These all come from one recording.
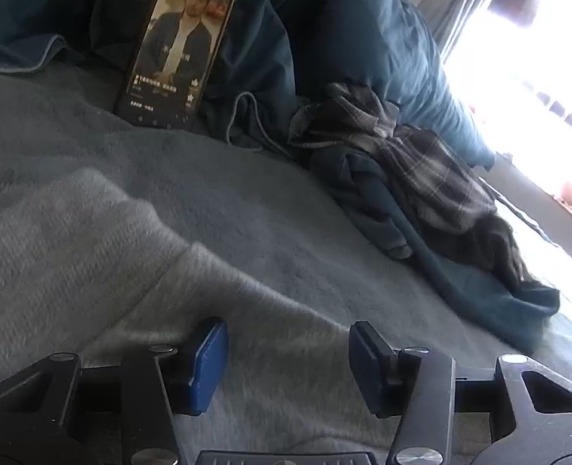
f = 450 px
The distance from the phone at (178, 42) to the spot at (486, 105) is 2352 millimetres.
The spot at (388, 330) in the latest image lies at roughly 281 millimetres from the camera.
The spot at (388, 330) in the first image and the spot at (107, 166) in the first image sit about 201 millimetres from each other.
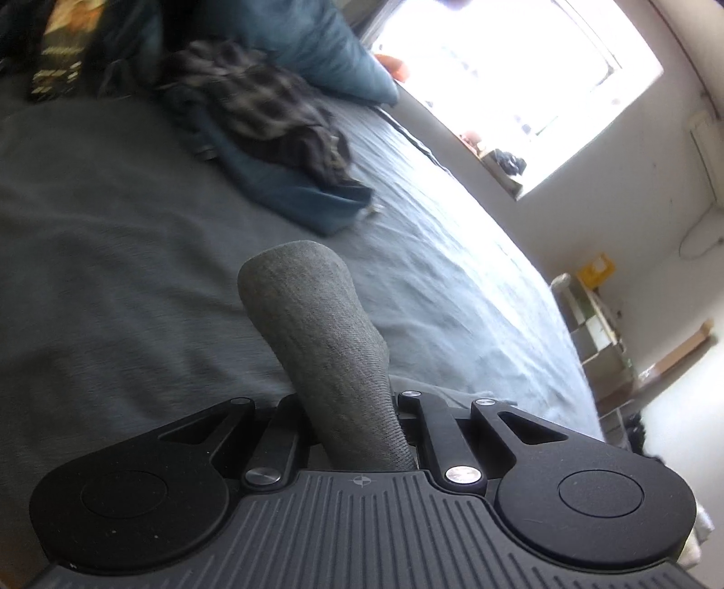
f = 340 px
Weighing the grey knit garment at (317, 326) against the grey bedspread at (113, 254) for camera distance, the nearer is the grey knit garment.
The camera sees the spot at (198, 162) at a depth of 317 millimetres.
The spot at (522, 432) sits 79 millimetres from the camera.
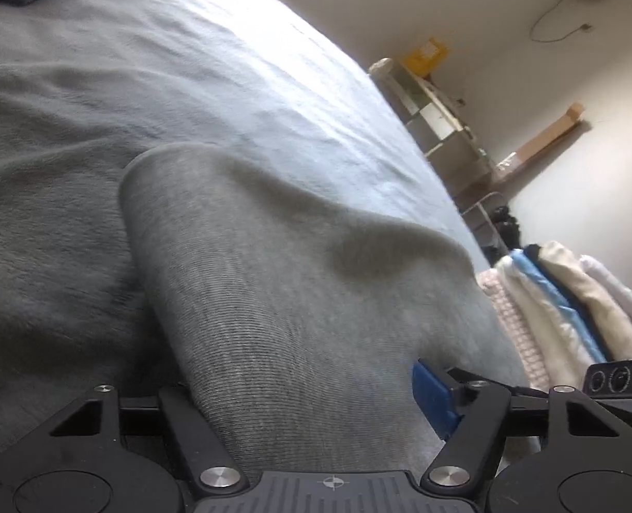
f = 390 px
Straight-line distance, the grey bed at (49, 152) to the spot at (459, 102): 2591 millimetres.
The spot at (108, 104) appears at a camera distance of 240 millimetres.
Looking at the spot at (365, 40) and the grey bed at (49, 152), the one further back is the spot at (365, 40).
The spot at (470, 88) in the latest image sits 2360 millimetres from the camera.
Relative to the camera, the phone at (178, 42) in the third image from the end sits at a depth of 346 millimetres.
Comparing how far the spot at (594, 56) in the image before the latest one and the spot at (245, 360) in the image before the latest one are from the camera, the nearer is the spot at (245, 360) in the image before the latest one.
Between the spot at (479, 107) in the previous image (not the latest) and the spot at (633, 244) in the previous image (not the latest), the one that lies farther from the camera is the spot at (479, 107) in the previous image (not the latest).
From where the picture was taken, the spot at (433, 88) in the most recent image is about 2127 millimetres away.
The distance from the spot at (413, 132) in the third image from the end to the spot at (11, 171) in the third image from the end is 478 millimetres.
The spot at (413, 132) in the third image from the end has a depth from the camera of 548 millimetres.
